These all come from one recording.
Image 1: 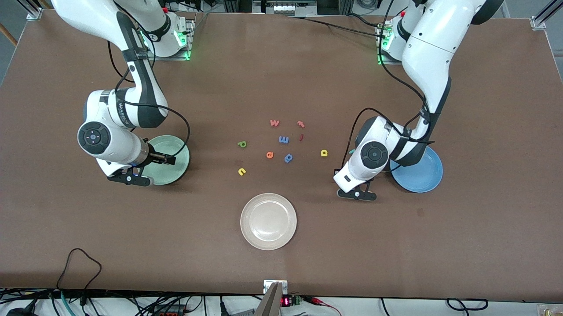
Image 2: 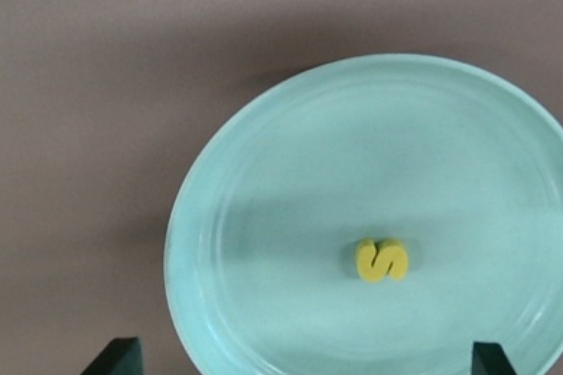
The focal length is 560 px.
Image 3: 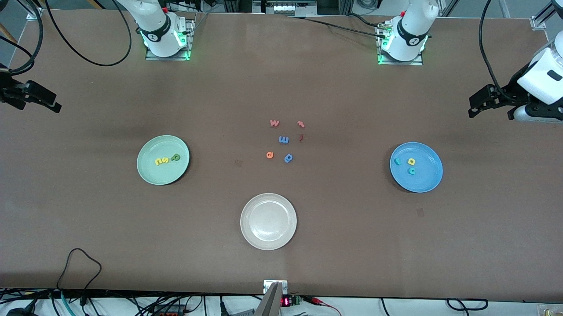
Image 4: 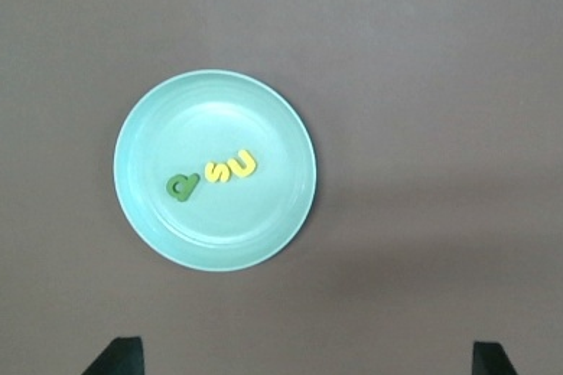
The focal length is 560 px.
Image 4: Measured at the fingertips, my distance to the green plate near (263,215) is 408 mm.
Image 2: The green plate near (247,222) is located 108 mm from the end effector's fingertips.
